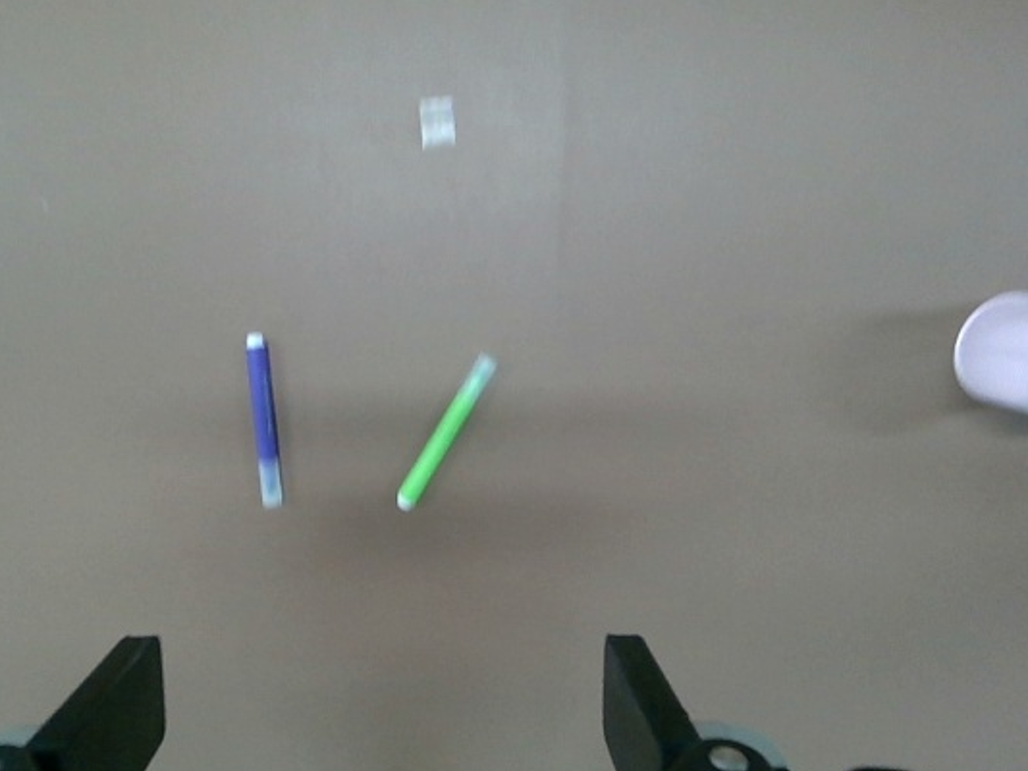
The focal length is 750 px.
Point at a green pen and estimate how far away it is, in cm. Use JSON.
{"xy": [458, 411], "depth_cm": 57.1}
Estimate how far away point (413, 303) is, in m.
0.563
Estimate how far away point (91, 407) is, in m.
0.590
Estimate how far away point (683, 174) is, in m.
0.537
